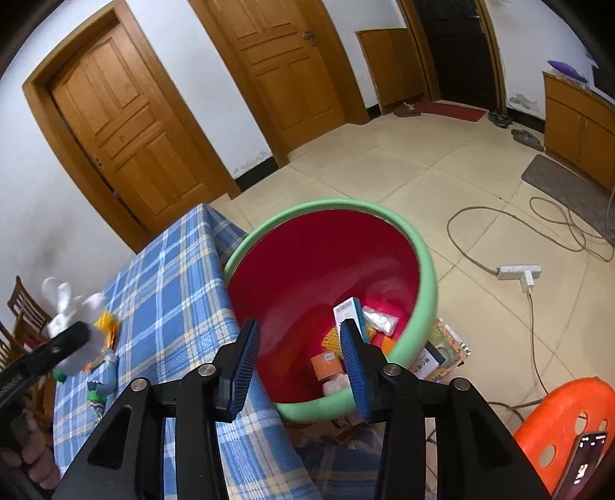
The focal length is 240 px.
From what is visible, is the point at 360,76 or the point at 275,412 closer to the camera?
the point at 275,412

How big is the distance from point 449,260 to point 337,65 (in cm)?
187.0

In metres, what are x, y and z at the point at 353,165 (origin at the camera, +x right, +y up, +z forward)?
(0.328, 0.629, 1.412)

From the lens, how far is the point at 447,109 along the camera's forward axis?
1.596 meters

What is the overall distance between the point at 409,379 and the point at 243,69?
1896mm

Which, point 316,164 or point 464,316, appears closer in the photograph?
point 464,316

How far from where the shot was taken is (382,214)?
0.236 meters

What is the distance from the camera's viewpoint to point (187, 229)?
0.371 m

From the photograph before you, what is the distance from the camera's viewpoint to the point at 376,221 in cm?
25.3

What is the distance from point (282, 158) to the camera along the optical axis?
1743mm

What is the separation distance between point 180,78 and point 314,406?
1786 millimetres

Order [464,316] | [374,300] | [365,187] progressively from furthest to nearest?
1. [365,187]
2. [464,316]
3. [374,300]

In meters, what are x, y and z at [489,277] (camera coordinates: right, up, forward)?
(0.637, -0.049, 0.621)

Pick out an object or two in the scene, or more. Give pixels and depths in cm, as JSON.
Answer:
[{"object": "bin", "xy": [426, 269], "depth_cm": 16.7}]

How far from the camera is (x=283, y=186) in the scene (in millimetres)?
1557

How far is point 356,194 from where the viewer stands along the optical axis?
1190mm

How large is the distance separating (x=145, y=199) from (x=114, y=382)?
1913 mm

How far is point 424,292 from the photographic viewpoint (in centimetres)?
15.5
